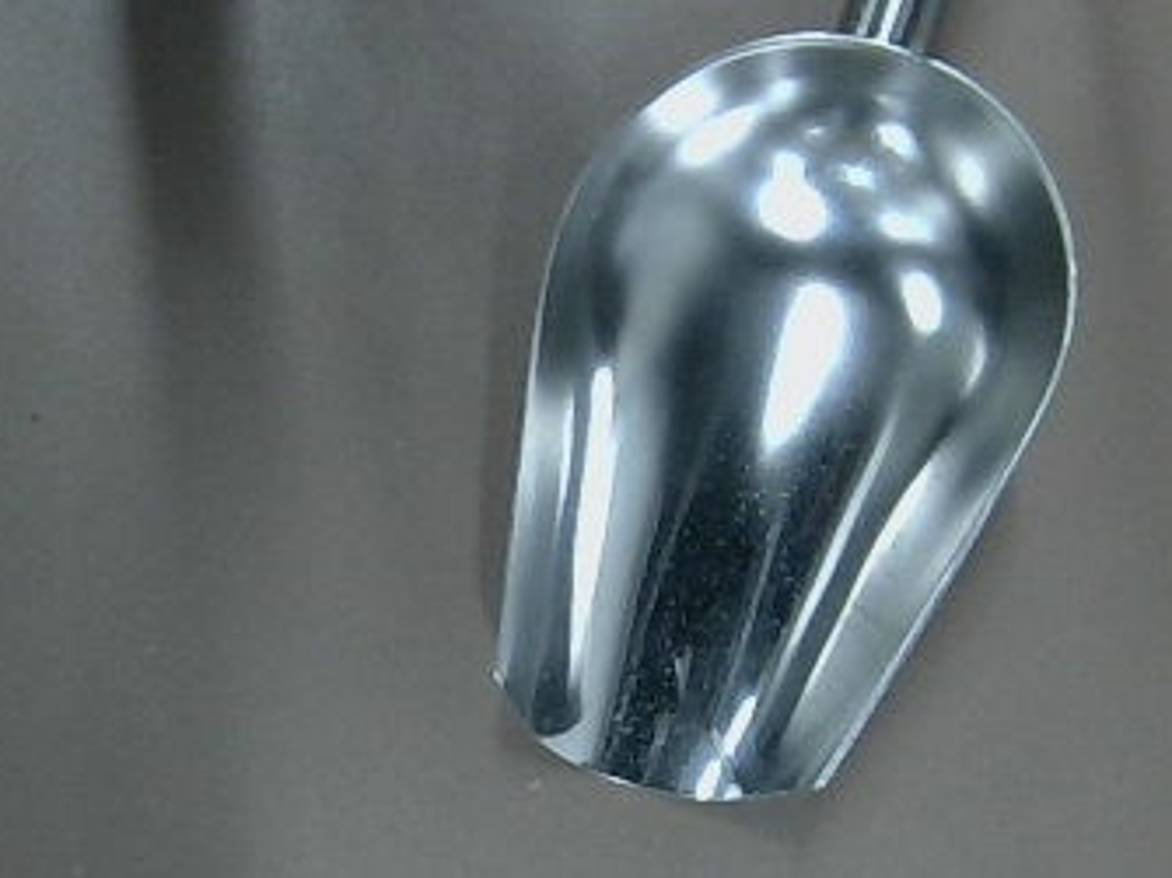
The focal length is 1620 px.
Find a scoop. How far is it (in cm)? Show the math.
Location: (792, 418)
Endpoints: (557, 239), (1063, 365)
Size in pixels = sqrt((1063 - 557)^2 + (365 - 239)^2) = 521 px
Real size ≈ 10.0 cm
Depth = focal length * real size / size in pixels = 1620 * 10.0 / 521 = 31.1 cm
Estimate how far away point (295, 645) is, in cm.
34.2
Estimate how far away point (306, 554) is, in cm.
34.2
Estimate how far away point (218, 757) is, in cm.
34.2
